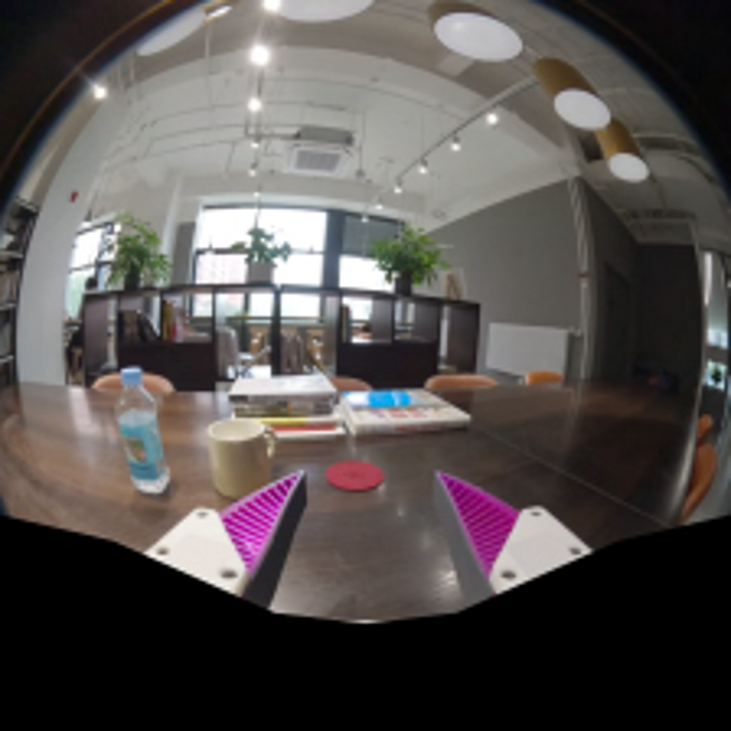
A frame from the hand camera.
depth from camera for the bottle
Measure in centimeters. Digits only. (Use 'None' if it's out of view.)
27
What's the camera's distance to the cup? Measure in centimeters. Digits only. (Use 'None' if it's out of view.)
32
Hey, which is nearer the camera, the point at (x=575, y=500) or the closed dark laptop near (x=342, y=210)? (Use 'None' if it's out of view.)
None
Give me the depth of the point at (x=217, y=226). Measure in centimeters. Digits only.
502
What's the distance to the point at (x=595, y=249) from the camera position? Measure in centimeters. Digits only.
224
